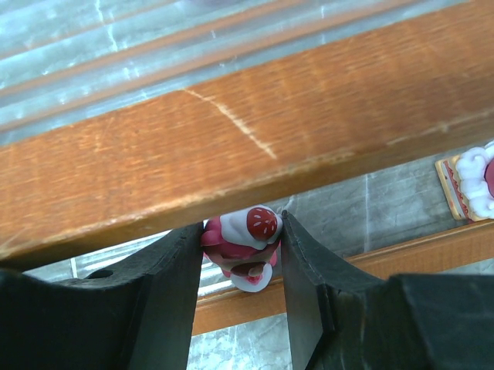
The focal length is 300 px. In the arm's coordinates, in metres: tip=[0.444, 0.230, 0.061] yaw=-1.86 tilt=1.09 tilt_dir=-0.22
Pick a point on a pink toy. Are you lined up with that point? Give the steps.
Pink toy: at (241, 239)
Going straight down, the gripper lands at: (242, 221)
Gap right in the picture: about 0.005 m
Gap up in the picture: about -0.010 m
Picture right, in the arm's axes = (cos(yaw), sin(yaw)) = (cos(-1.86), sin(-1.86)) = (-0.285, -0.958)
Picture up, in the arm's axes = (-sin(yaw), cos(yaw)) = (0.958, -0.285)
Move = gap right * picture right + gap up * picture up = 0.005 * (-0.285, -0.958) + (-0.010) * (0.958, -0.285) = (-0.011, -0.002) m
Goal = tip + move = (0.444, 0.230) + (-0.011, -0.002) = (0.433, 0.228) m
Length of the move = sqrt((-0.011)^2 + (-0.002)^2) = 0.011 m
Lined up (within 0.02 m)? 0.011 < 0.02, so yes
